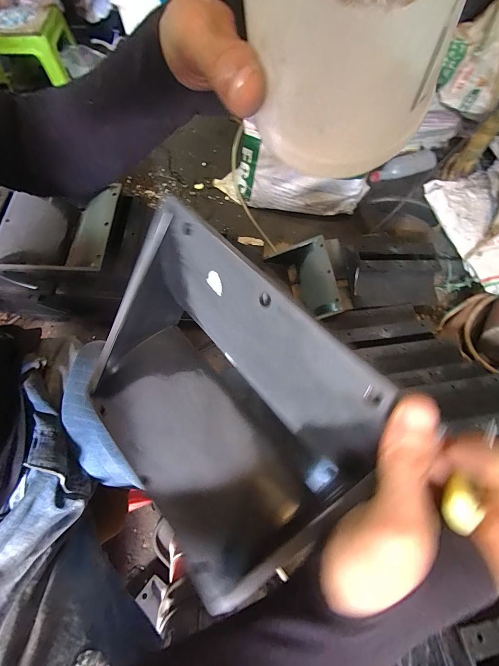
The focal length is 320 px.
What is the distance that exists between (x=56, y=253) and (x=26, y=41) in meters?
1.01

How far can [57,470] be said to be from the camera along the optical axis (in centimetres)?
33.1

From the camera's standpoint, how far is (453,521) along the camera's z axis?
138 millimetres

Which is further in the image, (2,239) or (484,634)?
(2,239)

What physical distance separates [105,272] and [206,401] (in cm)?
46.6

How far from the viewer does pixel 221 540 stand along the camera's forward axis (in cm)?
26.8

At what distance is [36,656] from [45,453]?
0.547ft

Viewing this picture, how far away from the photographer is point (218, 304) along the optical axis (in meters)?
0.24

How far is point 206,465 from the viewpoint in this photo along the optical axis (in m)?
0.27

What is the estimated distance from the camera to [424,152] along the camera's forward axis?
43.77 inches

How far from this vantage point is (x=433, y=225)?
1.00m

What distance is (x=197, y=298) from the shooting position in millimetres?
260

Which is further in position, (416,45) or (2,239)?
(2,239)

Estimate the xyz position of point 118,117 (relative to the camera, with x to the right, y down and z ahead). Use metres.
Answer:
(-0.103, -0.168, 0.247)

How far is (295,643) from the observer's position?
0.14 meters

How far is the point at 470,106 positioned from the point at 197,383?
1.18 metres

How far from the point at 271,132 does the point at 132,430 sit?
10.61 inches

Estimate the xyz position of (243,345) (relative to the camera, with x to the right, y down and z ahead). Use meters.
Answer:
(-0.004, 0.009, 0.238)

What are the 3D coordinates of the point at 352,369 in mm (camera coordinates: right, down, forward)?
(57, 20, 174)

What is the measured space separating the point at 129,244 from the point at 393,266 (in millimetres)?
648

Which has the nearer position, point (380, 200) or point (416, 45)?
point (416, 45)

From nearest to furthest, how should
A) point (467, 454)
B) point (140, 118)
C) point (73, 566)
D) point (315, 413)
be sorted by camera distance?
point (467, 454) < point (315, 413) < point (140, 118) < point (73, 566)

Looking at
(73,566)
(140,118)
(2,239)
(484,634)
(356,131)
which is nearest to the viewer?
(356,131)
